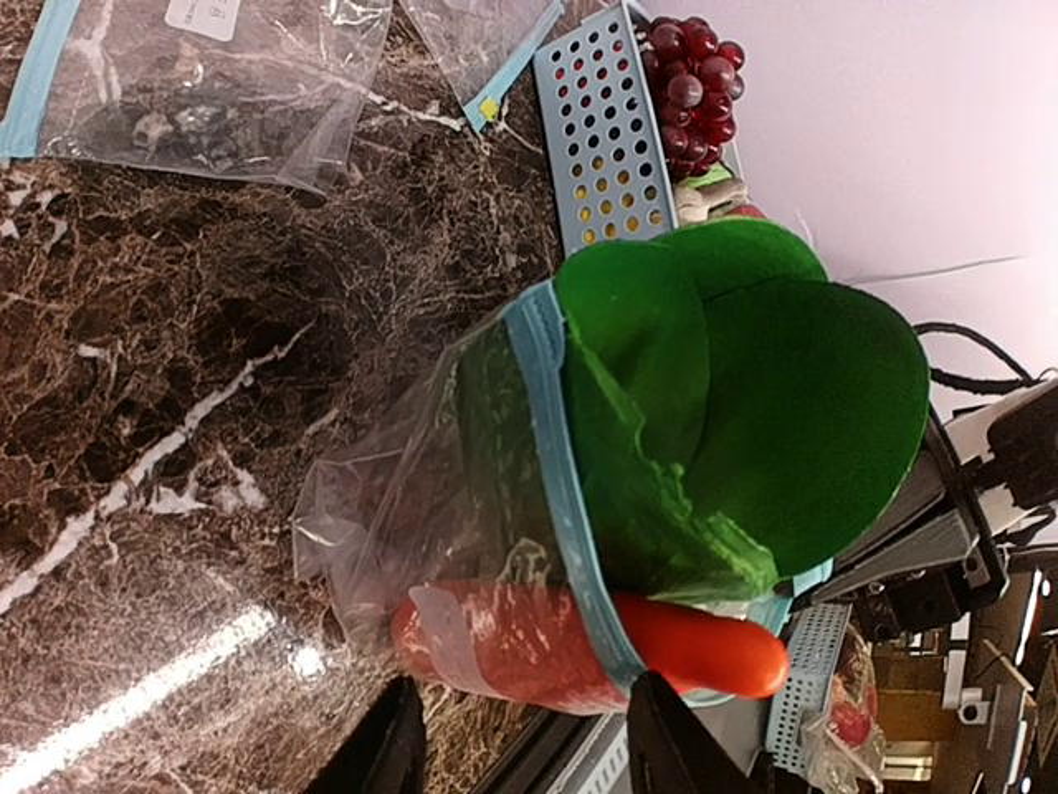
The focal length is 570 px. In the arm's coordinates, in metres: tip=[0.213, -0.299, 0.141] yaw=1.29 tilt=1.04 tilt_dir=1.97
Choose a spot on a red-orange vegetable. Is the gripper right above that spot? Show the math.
Red-orange vegetable: pixel (696, 649)
Going straight down, the gripper lands at: (226, 598)
Gap right in the image ≈ 0.026 m
Gap up in the image ≈ 0.006 m (as if seen from straight overhead; perspective puts the point's pixel below the landing spot)
Image right, in the arm's axes = (cos(yaw), sin(yaw)) = (cos(1.29), sin(1.29)) = (0.277, 0.961)
Image up, in the arm's axes = (-sin(yaw), cos(yaw)) = (-0.961, 0.277)
Move = gap right × image right + gap up × image up = 0.026 × (0.277, 0.961) + 0.006 × (-0.961, 0.277) = (0.001, 0.027) m
New position = tip + move = (0.213, -0.299) + (0.001, 0.027) = (0.214, -0.272) m
Length of the move = √(0.001² + 0.027²) = 0.027 m
Lined up (within 0.02 m)? 0.027 ≥ 0.02, so no
